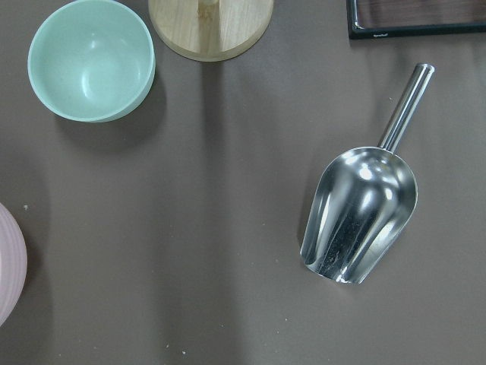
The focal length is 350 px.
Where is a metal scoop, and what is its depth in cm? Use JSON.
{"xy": [361, 220], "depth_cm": 36.7}
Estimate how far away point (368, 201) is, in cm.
36.8
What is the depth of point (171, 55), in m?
0.422
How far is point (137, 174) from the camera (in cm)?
41.1
